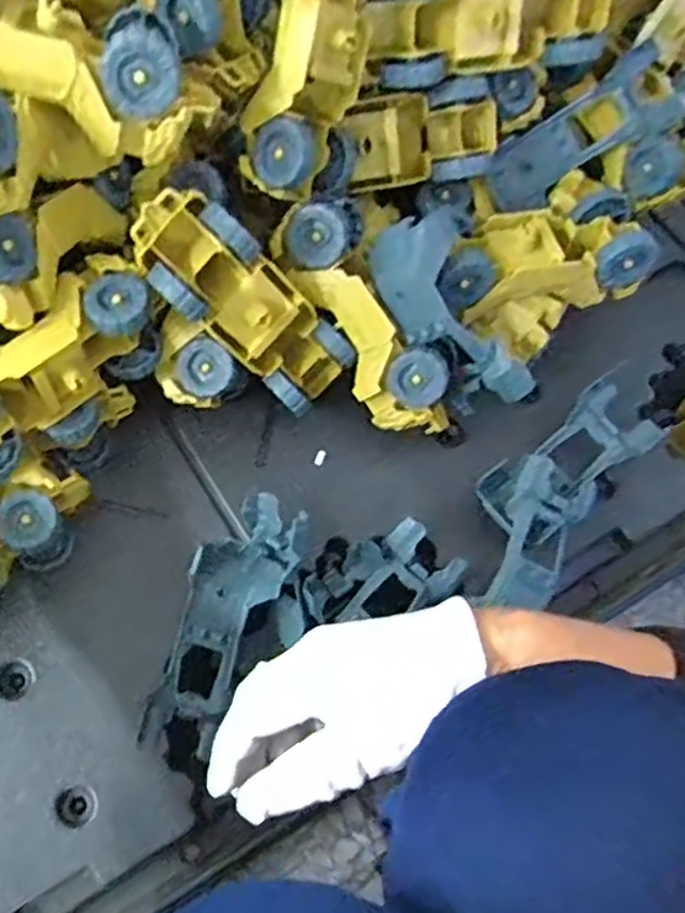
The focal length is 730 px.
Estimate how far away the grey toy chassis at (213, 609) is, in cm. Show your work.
Edge pixels: (274, 495), (148, 744)
True span ≈ 18.4 cm
Span in the image = √((274 − 148)² + (744 − 495)²) = 279 px
Distance from the camera = focal length × true span ÷ span in the image = 730 × 18.4 ÷ 279 = 48.1 cm
